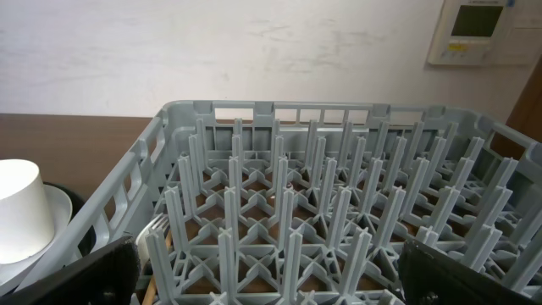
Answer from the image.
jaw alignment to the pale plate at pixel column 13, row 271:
9.4 inches to the left, 5.4 inches down
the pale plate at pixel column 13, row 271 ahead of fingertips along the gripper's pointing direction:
4.4 inches
